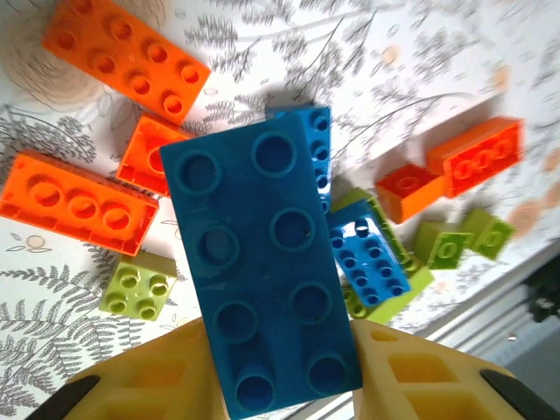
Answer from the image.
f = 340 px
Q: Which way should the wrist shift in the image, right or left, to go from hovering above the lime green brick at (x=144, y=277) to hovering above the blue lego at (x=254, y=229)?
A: right
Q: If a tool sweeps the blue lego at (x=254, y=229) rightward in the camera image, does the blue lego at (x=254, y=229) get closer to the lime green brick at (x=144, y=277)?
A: no
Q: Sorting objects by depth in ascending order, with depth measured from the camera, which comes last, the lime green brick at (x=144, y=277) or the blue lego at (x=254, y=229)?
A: the lime green brick
